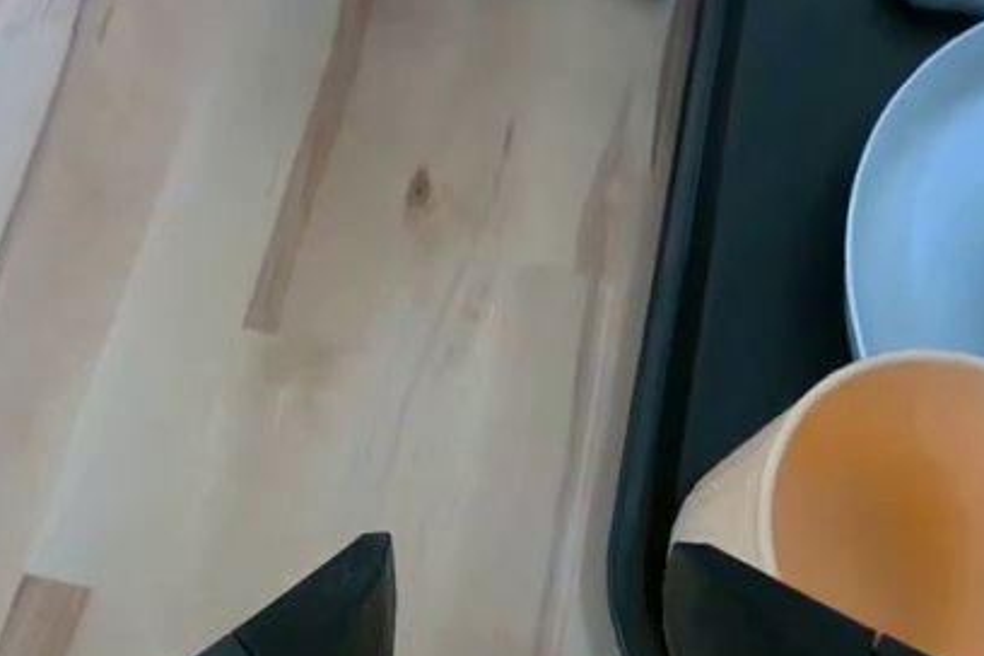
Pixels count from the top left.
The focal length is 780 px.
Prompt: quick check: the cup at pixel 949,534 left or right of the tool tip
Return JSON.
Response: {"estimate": "right"}

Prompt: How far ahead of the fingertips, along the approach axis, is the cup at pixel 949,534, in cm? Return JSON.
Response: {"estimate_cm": 10}

